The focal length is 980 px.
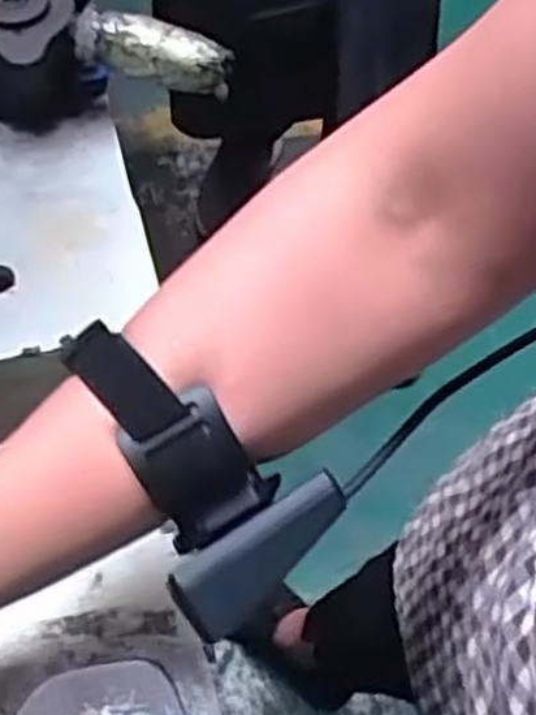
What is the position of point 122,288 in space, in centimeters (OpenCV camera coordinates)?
(-8.3, -4.0, 55.3)

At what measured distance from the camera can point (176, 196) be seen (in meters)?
1.72

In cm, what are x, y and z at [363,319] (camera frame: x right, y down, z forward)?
(3.2, -1.3, 33.2)

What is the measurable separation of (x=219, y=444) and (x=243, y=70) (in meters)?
0.93

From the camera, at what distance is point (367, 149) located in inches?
13.14

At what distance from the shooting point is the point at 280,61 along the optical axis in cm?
119.7

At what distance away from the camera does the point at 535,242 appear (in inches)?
12.57

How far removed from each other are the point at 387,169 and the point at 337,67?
99.0 centimetres

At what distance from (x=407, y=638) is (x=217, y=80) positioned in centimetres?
37.3

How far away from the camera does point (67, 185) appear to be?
0.58m

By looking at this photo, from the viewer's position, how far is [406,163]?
321 mm

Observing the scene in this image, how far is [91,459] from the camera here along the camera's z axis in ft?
1.07

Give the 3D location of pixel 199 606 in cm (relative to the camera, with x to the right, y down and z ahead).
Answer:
(-2.4, 8.5, 34.2)

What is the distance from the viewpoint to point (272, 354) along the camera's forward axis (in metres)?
0.33

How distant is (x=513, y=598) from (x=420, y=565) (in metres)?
0.23

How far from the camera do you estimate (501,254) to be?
323 millimetres
